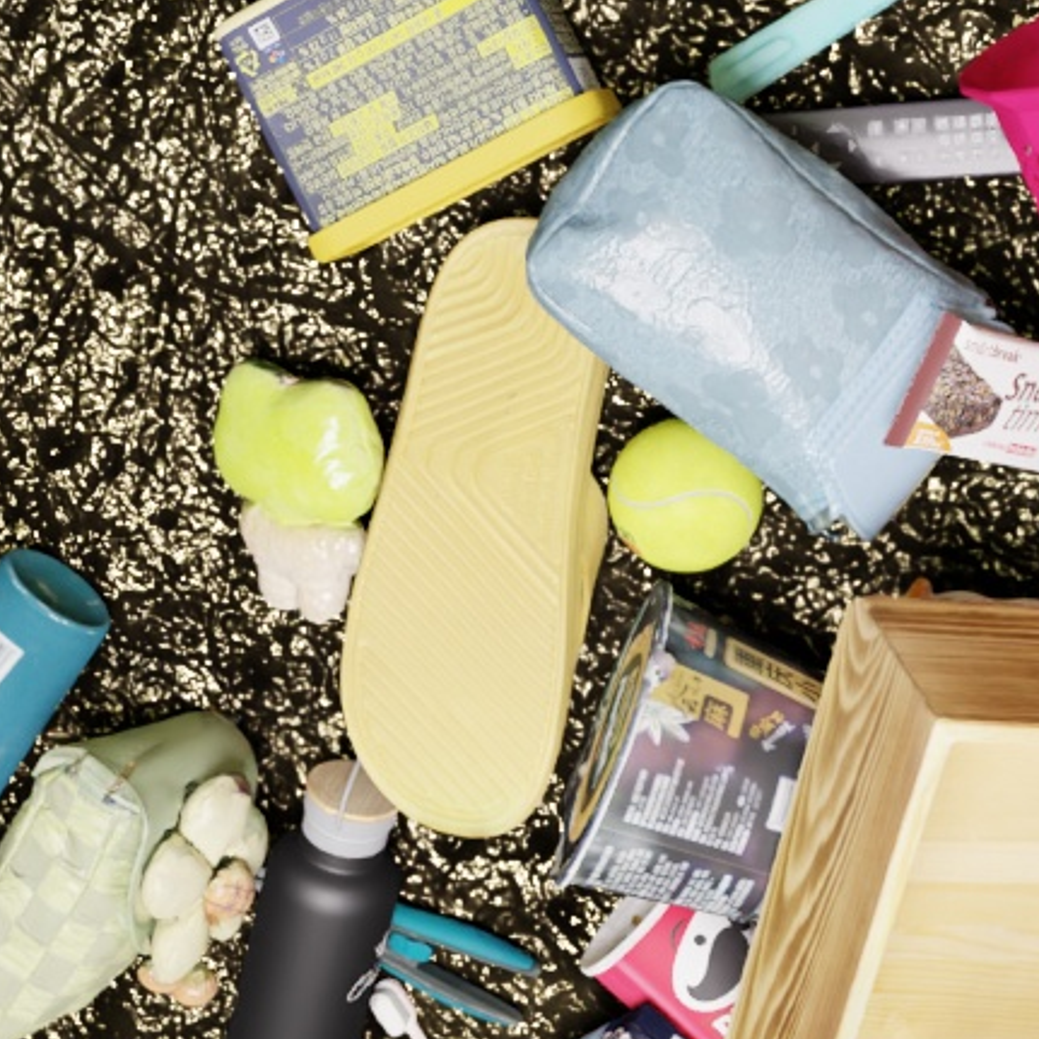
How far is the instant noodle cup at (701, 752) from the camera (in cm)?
93.2
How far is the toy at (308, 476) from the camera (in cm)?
97.8
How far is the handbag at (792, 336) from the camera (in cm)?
88.8
